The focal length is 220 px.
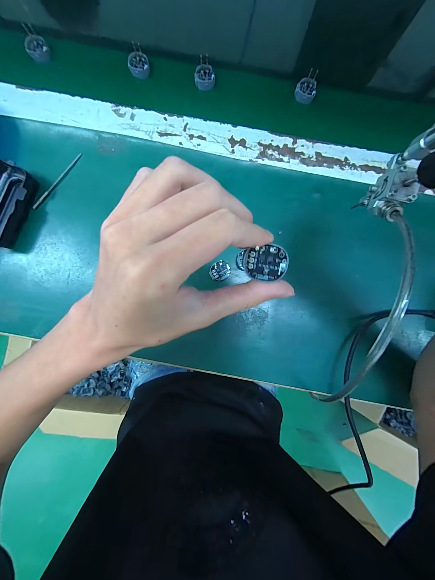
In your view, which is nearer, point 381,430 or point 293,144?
point 293,144

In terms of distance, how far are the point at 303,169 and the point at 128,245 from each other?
0.302 metres

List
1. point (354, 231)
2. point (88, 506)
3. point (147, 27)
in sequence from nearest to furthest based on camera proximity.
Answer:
1. point (88, 506)
2. point (354, 231)
3. point (147, 27)

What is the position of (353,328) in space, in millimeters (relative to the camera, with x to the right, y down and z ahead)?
(181, 51, 287)

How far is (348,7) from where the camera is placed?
539mm

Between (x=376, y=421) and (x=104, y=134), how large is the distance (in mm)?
1103

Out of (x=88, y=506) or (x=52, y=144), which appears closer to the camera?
(x=88, y=506)

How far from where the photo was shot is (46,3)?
765 mm

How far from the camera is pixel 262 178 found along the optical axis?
11.77 inches

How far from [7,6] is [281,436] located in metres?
2.047

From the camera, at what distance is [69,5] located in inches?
31.14

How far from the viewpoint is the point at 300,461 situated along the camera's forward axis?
1.006 metres

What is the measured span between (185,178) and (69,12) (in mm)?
1308

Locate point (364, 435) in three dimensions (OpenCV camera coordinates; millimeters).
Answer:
(553, 546, 811)

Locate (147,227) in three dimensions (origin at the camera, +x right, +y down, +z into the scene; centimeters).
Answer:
(-3.3, -2.9, 10.0)

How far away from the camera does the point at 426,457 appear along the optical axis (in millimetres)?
223

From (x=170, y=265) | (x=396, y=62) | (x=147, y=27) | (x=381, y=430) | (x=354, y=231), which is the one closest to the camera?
(x=170, y=265)

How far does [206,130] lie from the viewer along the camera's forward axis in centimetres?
30.4

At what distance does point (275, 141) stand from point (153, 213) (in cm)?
28.9

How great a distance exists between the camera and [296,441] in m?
1.039

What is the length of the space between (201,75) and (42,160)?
9.99 inches

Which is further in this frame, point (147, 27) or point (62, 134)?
point (147, 27)

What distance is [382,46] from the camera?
0.542 m
